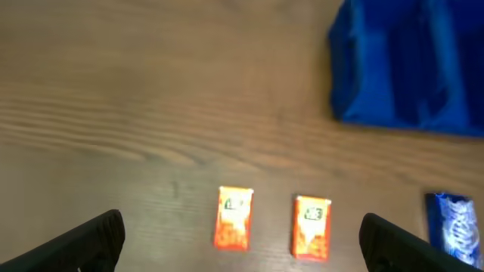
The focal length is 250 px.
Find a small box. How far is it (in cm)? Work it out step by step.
Position in the image: (311, 230)
Opposite edges: (293, 227), (330, 229)
Size in pixels = sqrt((330 - 293)^2 + (229 - 227)^2) = 37 px
Physical size: about 3.9 cm
Depth = focal length * physical size / size in pixels = 250 * 3.9 / 37 = 26.4 cm
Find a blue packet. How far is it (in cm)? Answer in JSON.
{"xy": [451, 214], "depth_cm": 25.9}
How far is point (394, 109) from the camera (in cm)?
31.4
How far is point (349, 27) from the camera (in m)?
0.27
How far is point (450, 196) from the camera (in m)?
0.27
